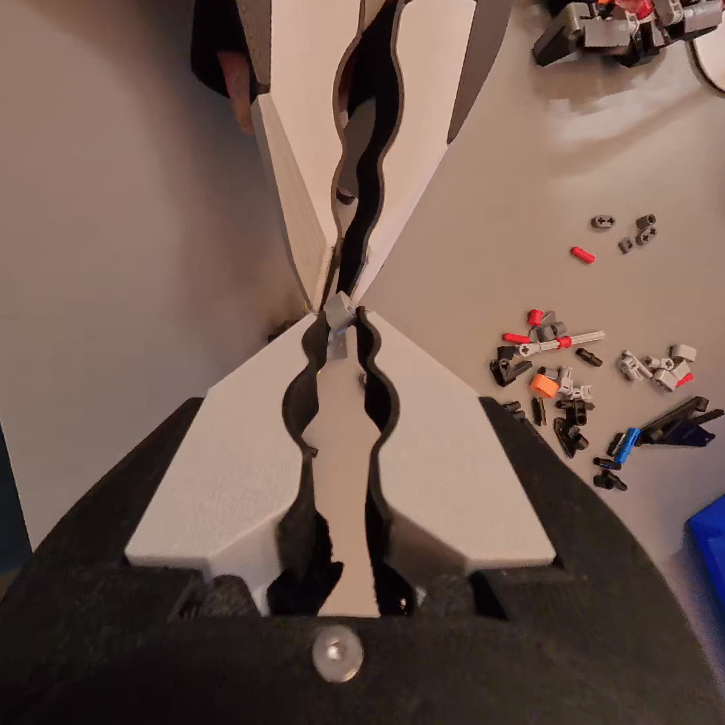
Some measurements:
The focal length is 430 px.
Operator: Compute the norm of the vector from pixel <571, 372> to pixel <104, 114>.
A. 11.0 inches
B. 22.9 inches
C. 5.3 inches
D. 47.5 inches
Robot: A.
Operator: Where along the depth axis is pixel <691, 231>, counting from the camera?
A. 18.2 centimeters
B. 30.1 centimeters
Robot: B.
